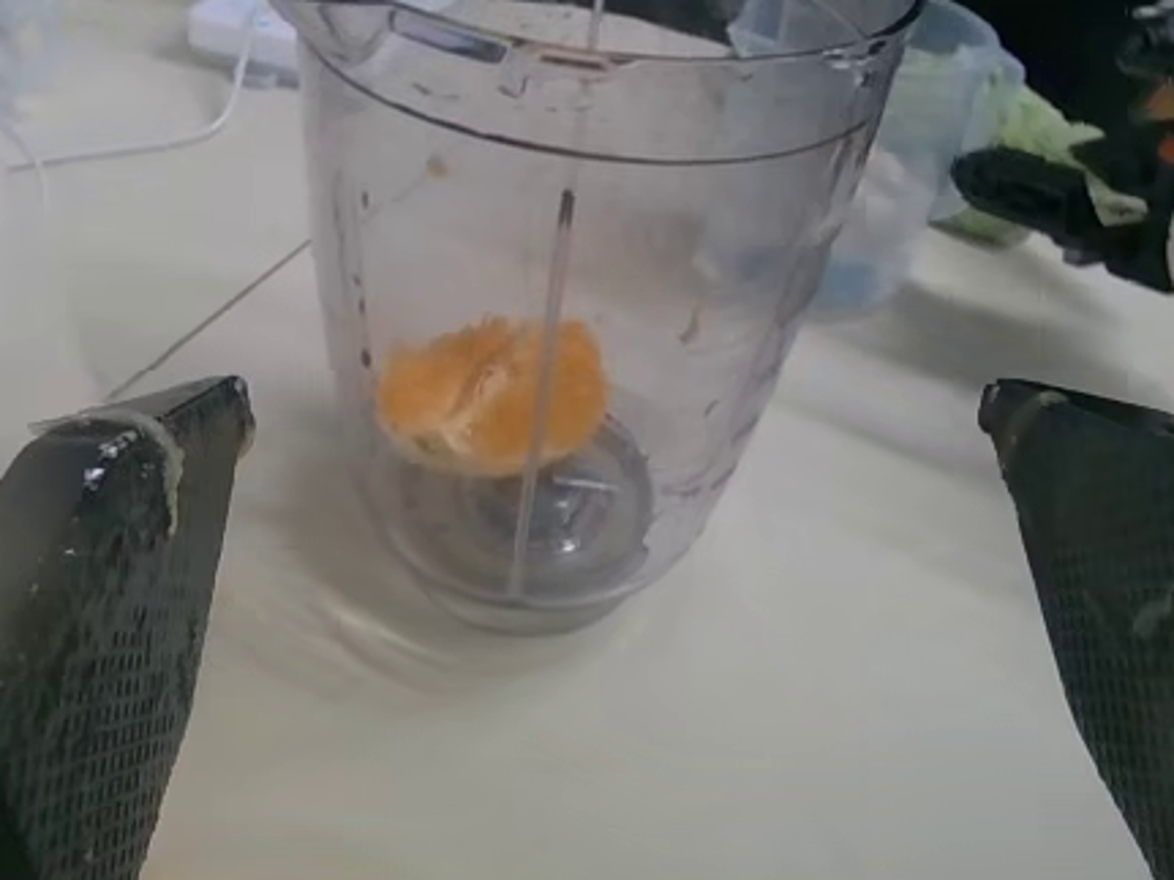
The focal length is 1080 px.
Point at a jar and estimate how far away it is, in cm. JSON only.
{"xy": [587, 219], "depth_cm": 18.8}
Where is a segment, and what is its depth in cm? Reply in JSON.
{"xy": [494, 393], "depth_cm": 22.2}
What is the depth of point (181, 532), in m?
0.080
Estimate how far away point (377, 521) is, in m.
0.276
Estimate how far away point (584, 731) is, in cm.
26.9
